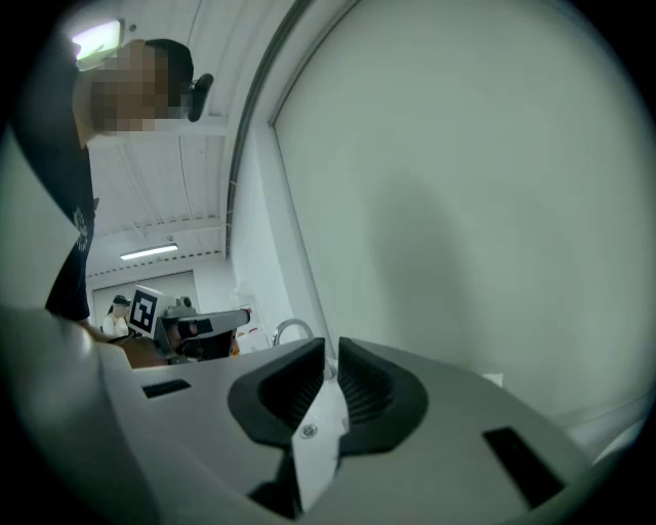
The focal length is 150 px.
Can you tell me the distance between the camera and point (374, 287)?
1.786 feet

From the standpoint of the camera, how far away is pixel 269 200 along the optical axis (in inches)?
34.07

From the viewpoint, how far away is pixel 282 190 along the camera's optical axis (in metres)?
0.93

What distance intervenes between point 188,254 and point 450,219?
5.23 metres

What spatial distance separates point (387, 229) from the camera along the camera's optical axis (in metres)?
0.47

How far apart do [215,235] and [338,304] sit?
3.69 metres

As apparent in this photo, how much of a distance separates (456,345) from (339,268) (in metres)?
0.51

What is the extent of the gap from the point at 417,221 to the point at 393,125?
12.83 inches

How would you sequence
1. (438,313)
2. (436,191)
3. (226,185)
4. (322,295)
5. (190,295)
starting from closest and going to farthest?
(436,191) < (438,313) < (322,295) < (226,185) < (190,295)

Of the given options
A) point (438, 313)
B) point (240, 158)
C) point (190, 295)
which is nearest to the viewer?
point (438, 313)

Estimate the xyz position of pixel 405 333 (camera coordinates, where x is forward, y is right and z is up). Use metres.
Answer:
(0.463, 0.256, -0.245)

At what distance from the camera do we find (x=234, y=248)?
8.613ft

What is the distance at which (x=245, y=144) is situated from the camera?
1223 millimetres

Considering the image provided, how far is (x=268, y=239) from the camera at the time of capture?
34.91 inches

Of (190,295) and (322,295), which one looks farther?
(190,295)

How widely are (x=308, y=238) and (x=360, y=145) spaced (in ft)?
1.72

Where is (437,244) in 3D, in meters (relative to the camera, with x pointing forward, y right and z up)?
(0.362, 0.287, 0.044)

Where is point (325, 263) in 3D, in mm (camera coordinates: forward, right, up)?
(754, -18, -10)

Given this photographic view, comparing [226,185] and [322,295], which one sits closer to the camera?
[322,295]

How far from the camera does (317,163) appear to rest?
2.289ft

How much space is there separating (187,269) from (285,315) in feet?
15.08

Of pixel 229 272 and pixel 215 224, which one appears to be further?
pixel 229 272

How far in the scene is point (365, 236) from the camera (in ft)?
1.79
